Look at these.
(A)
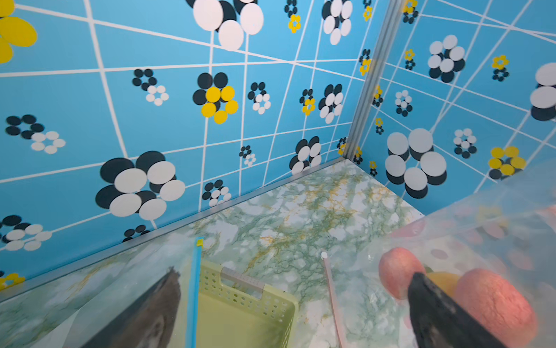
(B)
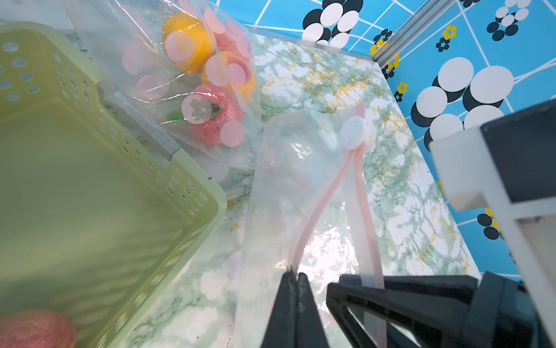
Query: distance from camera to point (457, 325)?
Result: 9.8 centimeters.
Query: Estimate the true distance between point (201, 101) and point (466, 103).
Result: 63.1 centimeters.
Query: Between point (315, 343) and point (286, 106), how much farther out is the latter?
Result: 34.7 centimeters.
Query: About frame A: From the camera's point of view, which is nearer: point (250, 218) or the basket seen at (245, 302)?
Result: The basket seen at (245, 302).
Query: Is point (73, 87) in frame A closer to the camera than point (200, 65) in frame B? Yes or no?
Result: No.
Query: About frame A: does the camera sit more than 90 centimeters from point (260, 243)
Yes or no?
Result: No.
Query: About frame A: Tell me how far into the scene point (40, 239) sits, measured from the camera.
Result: 46.1 centimeters.
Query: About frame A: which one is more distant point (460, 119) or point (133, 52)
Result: Point (460, 119).
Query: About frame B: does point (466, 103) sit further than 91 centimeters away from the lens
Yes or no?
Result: No.
